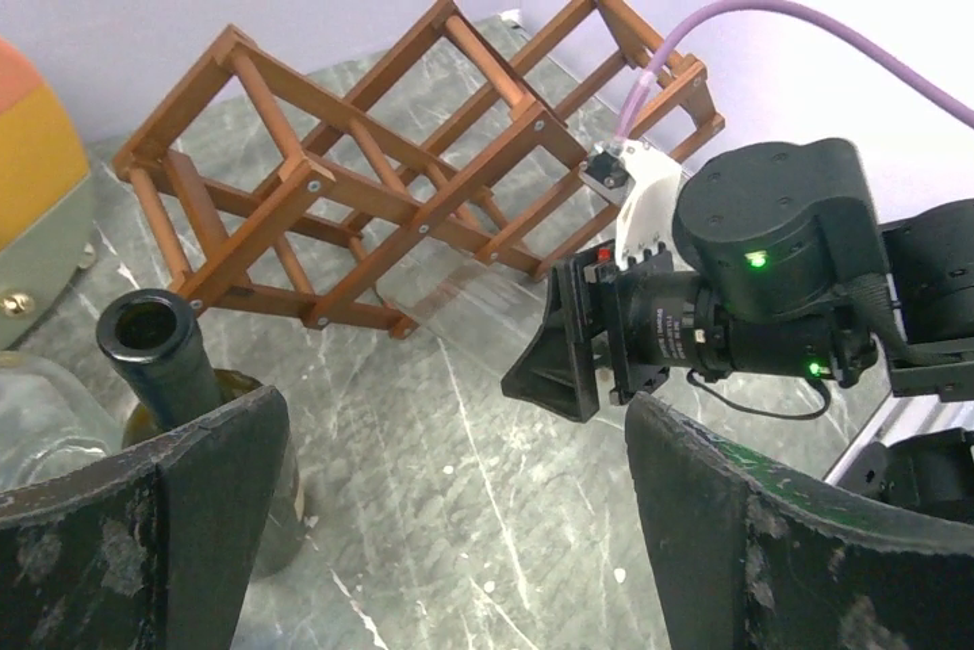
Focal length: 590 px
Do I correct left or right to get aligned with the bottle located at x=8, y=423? Left.
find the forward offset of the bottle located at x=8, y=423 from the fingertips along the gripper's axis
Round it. 0.07m.
